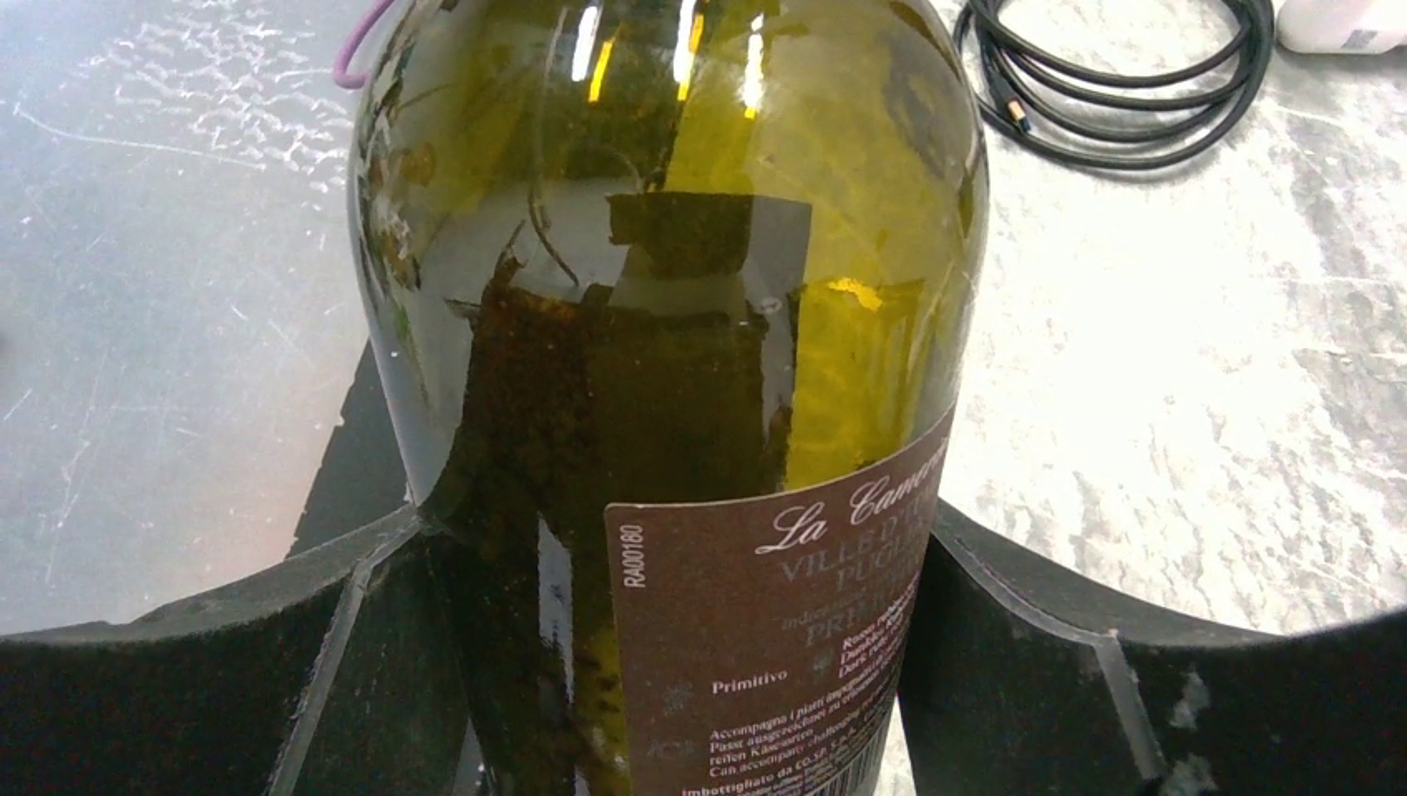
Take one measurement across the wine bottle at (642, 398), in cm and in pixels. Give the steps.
Physical span ≈ 6.4 cm
Edge pixels: (389, 398), (954, 398)
Span in the image = 954 - 389 = 565 px
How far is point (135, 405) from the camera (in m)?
0.355
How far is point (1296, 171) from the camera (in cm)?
33.8
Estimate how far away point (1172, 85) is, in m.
0.361
